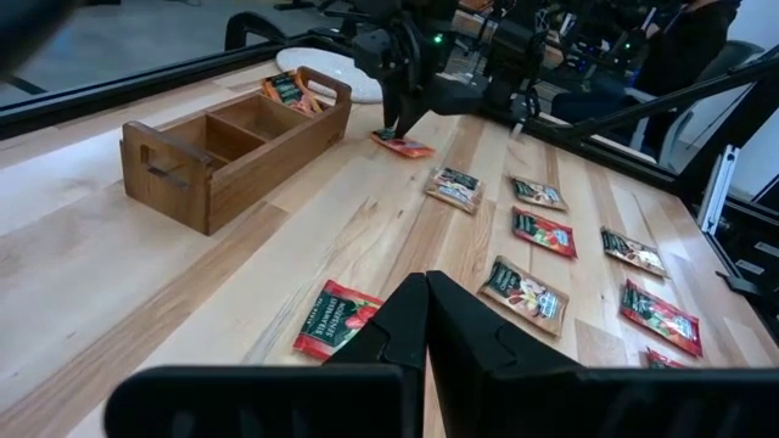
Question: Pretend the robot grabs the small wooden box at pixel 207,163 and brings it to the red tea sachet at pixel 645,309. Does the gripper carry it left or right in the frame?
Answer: right

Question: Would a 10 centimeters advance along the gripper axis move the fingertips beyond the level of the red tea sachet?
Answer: no

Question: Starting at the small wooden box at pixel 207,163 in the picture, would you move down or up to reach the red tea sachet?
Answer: down

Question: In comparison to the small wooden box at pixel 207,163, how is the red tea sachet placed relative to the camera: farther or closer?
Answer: farther

